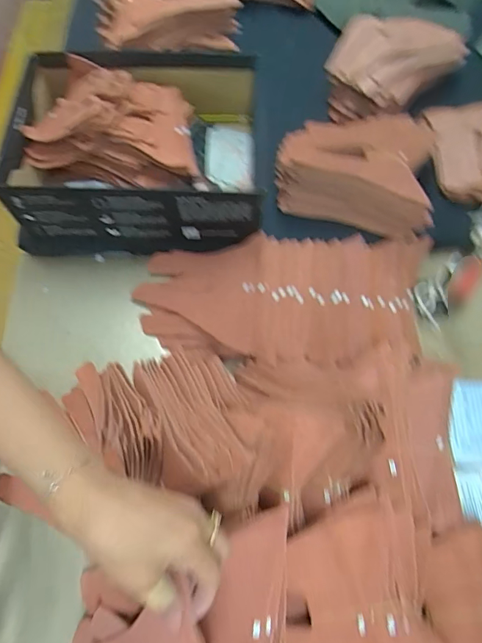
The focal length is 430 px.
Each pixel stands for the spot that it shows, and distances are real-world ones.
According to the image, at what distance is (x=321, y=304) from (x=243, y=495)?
26.1 cm

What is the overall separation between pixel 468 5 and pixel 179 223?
2.376ft

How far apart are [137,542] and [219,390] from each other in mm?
198

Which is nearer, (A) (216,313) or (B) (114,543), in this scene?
(B) (114,543)

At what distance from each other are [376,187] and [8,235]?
55.61 inches

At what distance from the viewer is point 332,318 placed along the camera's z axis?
56.3 centimetres

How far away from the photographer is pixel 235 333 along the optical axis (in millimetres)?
550

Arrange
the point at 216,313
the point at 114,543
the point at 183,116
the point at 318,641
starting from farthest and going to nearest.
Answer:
the point at 183,116 → the point at 216,313 → the point at 318,641 → the point at 114,543

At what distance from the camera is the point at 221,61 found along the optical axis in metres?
0.615

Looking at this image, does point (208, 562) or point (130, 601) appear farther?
point (130, 601)

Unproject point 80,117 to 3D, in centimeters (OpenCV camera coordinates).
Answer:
(-21.9, -27.8, 58.8)

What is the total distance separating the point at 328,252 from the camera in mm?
599

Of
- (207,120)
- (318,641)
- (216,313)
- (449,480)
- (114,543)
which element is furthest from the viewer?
(207,120)

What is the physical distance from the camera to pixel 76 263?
65.0 centimetres

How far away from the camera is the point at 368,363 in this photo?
0.499 meters

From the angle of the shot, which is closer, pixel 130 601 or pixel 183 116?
pixel 130 601

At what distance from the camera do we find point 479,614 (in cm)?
42.5

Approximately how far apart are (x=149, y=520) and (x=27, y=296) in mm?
460

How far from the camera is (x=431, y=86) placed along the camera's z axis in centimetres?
72.3

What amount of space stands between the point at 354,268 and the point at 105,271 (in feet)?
1.188

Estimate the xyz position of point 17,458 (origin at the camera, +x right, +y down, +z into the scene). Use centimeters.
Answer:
(-14.9, 9.1, 28.8)

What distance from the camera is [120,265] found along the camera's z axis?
643mm

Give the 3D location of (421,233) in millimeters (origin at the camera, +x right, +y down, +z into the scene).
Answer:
(256, -124, 612)
